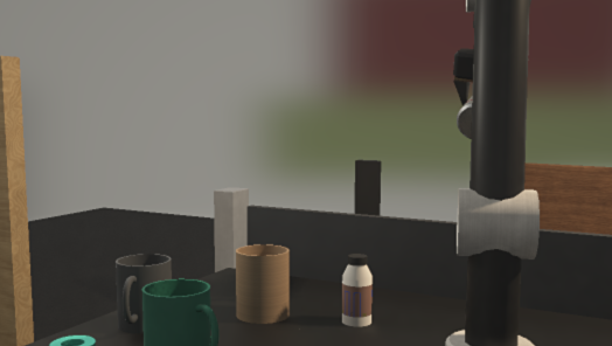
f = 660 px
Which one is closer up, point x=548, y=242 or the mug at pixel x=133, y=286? mug at pixel x=133, y=286
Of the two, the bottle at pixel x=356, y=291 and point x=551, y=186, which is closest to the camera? bottle at pixel x=356, y=291
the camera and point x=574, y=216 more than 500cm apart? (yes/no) no
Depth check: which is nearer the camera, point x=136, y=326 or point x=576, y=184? point x=136, y=326
